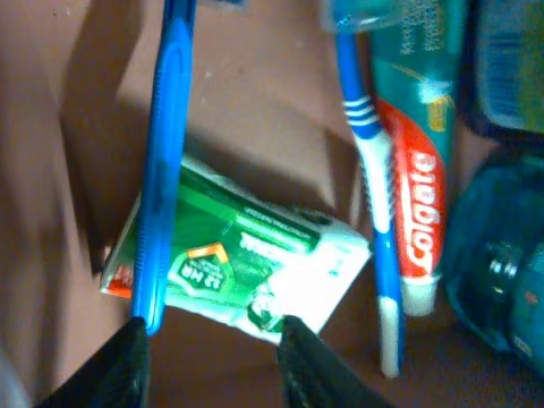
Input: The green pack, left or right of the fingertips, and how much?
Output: Right: 0.018 m.
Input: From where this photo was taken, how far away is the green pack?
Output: ~0.126 m.
